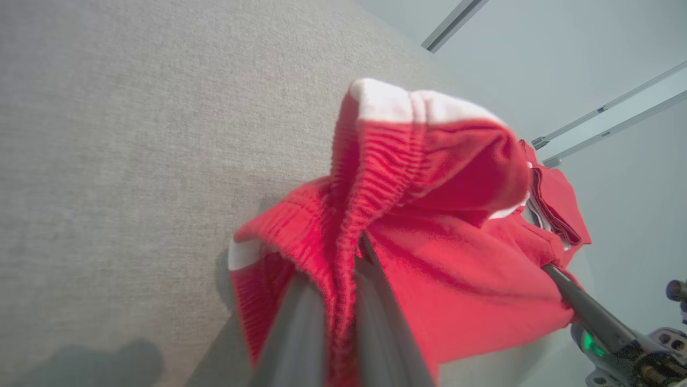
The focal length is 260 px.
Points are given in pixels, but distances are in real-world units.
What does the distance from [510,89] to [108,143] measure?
3.971ft

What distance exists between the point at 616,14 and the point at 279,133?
3.793ft

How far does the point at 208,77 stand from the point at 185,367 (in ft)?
0.487

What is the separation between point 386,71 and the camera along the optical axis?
0.276 m

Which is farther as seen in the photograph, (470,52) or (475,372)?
(470,52)

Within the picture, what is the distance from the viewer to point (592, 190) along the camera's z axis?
1141 millimetres

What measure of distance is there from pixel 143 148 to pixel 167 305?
2.81 inches

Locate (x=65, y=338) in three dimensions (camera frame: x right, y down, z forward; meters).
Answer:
(-0.096, 0.046, 0.086)

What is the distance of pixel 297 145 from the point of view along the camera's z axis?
16.8cm

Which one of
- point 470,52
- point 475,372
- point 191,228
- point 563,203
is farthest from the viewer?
point 470,52

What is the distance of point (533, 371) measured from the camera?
256 millimetres

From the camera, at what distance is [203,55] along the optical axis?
0.506 feet

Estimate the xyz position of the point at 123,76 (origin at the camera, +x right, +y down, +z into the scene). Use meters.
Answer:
(-0.108, -0.064, 0.124)

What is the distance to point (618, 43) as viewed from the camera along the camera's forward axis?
0.822m

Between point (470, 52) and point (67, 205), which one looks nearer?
point (67, 205)

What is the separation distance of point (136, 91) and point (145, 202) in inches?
2.31

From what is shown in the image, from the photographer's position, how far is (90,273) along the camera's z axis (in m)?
0.095

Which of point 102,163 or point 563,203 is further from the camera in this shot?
point 563,203

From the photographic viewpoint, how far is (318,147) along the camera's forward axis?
178 millimetres

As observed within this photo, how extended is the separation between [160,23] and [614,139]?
5.317ft

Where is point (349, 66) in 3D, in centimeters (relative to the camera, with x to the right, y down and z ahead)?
(0.6, -12.7, 23.8)

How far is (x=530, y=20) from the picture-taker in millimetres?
725

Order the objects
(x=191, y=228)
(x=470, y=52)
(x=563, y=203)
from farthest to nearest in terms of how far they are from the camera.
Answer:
(x=470, y=52) → (x=563, y=203) → (x=191, y=228)
